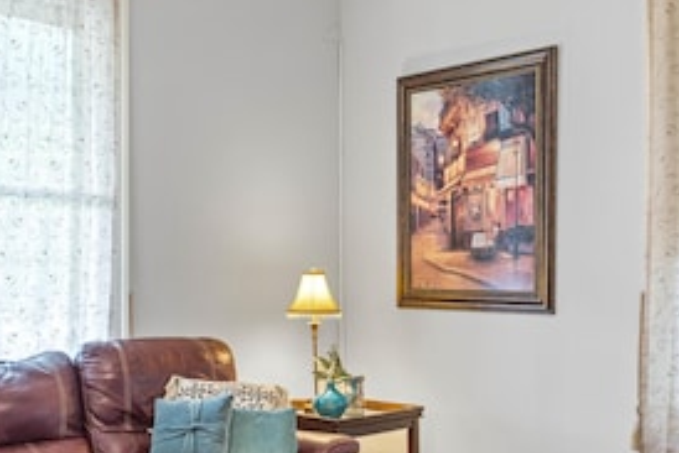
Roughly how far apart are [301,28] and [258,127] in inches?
25.2

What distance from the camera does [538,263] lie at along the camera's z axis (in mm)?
4152

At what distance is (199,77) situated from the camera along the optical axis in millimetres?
4469

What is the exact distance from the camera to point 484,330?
438 cm

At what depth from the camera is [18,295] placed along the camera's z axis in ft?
12.1

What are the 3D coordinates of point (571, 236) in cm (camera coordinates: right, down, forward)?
(102, 5, 406)

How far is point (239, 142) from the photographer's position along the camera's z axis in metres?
4.63

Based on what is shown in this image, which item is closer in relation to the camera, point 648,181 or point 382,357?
point 648,181

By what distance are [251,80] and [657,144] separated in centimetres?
203

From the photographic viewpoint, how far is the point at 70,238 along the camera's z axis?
12.7 ft

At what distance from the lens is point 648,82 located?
12.5 ft

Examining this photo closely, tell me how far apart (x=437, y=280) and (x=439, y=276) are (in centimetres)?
3

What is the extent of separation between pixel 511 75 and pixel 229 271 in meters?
1.65

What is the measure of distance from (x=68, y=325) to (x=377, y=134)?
1.99 metres

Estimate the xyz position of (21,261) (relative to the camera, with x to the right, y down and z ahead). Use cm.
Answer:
(-130, 14, 370)

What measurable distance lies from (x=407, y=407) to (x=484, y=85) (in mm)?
1585

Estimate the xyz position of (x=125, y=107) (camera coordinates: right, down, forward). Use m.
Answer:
(-0.96, -0.53, 4.12)

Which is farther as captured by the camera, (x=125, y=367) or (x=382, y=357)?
(x=382, y=357)

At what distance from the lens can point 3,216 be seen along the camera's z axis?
3657 millimetres

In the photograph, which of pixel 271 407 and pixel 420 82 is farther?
pixel 420 82

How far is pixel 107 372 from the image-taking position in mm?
3539
